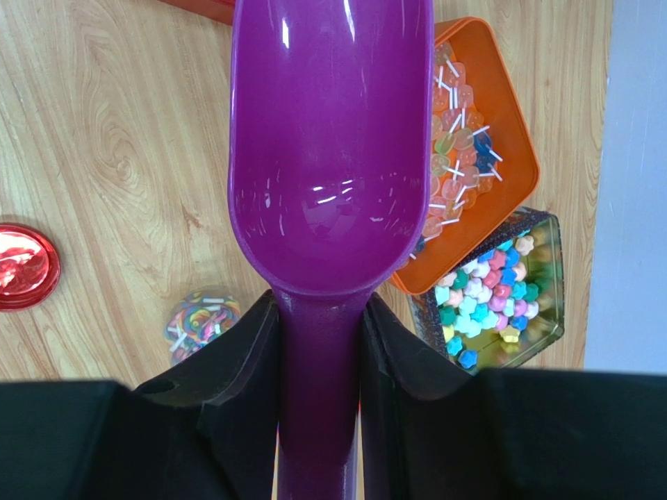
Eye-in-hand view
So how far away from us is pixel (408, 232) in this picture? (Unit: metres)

Looks like 0.119 m.

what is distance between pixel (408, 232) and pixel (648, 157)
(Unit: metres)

roughly 0.537 m

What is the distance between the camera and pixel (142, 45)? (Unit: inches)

Approximately 12.3 in.

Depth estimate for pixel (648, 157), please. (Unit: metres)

Estimated at 0.521 m.

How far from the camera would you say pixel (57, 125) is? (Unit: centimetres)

It's 30.3 cm away.

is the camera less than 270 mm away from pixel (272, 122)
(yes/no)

yes

